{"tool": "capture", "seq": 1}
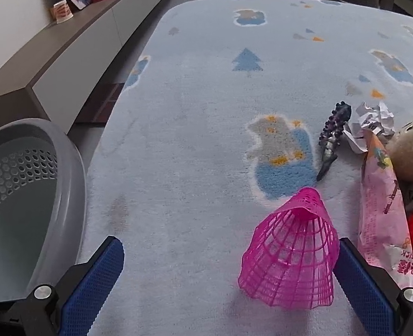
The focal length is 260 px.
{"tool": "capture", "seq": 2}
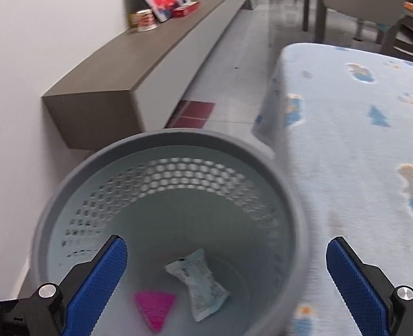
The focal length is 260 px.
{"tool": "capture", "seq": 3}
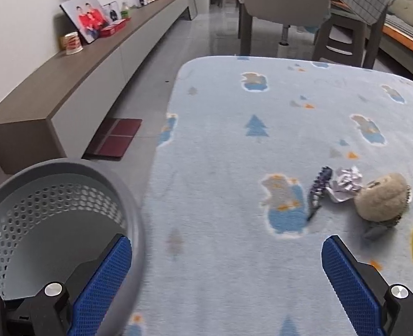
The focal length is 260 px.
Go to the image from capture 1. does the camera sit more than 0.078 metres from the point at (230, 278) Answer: yes
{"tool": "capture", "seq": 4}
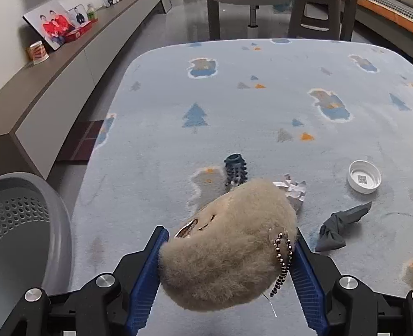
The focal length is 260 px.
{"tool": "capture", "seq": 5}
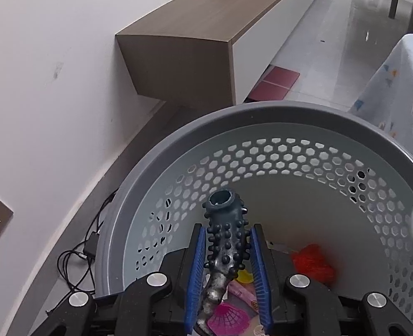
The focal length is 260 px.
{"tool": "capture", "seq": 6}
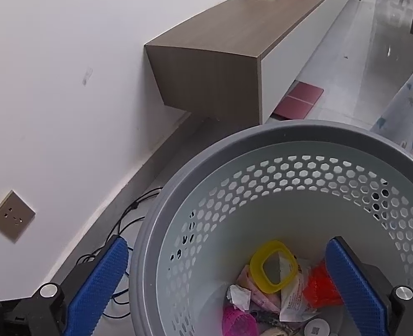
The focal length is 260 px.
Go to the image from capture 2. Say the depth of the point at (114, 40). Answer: roughly 0.868 metres
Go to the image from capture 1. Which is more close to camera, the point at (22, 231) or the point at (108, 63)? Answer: the point at (22, 231)
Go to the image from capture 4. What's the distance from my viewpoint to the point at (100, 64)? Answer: roughly 1.062 metres
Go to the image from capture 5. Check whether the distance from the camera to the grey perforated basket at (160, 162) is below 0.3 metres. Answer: yes
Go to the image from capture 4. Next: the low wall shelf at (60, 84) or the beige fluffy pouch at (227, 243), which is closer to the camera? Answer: the beige fluffy pouch
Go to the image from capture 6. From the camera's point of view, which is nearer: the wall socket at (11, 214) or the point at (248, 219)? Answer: the point at (248, 219)
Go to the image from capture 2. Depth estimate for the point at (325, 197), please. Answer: roughly 0.235 metres
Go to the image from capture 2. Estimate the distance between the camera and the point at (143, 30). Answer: roughly 0.907 metres
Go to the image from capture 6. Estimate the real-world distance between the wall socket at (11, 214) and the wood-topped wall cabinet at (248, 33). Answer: roughly 0.681 metres
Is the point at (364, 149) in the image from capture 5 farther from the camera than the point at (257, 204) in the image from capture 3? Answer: no
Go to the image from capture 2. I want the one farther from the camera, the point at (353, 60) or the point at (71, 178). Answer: the point at (353, 60)
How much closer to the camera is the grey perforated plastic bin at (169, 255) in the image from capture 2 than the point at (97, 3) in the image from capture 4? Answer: 1.113 metres
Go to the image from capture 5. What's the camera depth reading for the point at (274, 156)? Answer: roughly 0.255 metres
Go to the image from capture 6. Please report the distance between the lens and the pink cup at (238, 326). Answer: roughly 0.300 metres
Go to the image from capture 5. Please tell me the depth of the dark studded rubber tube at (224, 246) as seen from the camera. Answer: roughly 0.116 metres
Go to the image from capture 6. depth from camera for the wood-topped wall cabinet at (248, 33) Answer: roughly 0.553 metres
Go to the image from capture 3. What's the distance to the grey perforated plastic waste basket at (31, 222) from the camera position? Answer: roughly 0.326 metres
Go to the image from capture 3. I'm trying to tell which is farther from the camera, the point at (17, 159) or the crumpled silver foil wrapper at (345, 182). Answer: the point at (17, 159)
